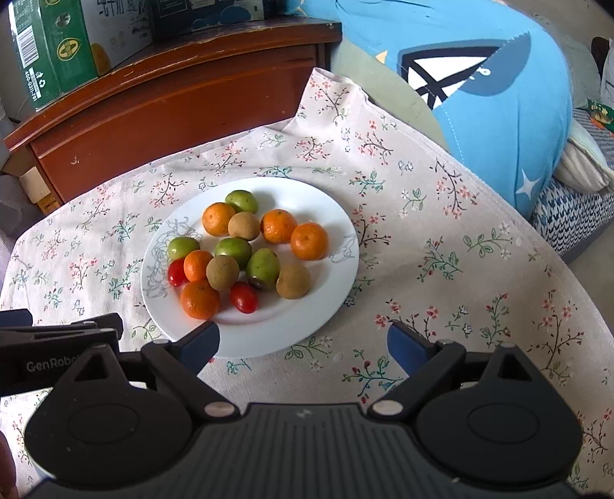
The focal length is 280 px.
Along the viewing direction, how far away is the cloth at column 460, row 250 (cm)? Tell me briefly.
22.8 centimeters, roughly.
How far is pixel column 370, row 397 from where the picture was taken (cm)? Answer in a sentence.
It's roughly 18.5 centimeters from the lens.
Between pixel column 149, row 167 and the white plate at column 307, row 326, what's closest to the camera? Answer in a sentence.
I'd say the white plate at column 307, row 326.
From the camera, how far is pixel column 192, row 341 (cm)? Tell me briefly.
Somewhere near 10.4 centimeters.
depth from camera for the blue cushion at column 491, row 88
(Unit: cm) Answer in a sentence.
Its depth is about 14.5 centimeters.
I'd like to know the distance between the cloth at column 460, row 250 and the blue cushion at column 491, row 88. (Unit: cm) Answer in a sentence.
I'd say 14.1 centimeters.
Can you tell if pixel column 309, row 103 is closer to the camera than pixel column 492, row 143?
no
